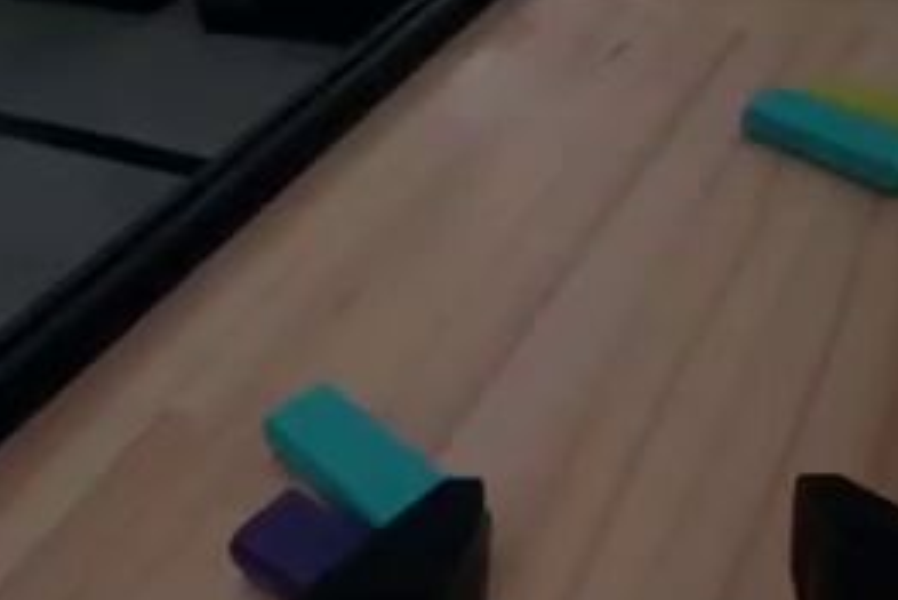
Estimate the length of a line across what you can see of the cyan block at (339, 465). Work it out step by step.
Real size ≈ 2.6 cm
Edges: (316, 492), (377, 423)
Apparent size = √((377 - 316)² + (492 - 423)²) = 92 px
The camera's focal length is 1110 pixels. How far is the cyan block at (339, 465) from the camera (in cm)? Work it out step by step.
Distance = focal length × real size / apparent size = 1110 × 2.6 / 92 = 31.4 cm
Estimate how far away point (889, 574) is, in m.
0.082
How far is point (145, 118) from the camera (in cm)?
225.4
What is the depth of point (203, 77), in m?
2.394
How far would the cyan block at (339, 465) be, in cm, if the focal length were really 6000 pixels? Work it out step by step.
Distance = focal length × real size / apparent size = 6000 × 2.6 / 92 = 169.6 cm
